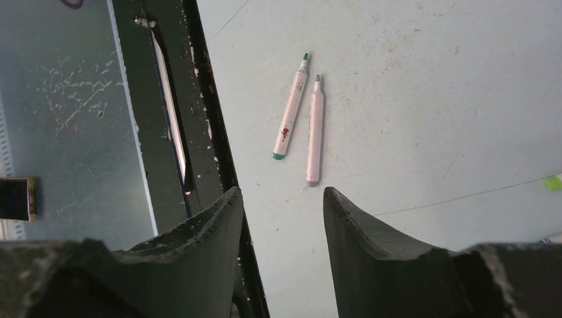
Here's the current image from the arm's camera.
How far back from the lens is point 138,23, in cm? It's about 38.7 cm away.
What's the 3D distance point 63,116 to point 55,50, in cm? Somewhere around 11.3 cm.
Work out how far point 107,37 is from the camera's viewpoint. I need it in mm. Depth: 416 mm.
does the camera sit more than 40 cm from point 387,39 No
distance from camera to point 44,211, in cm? About 49.6 cm from the camera.
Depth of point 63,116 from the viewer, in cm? Approximately 46.6 cm.
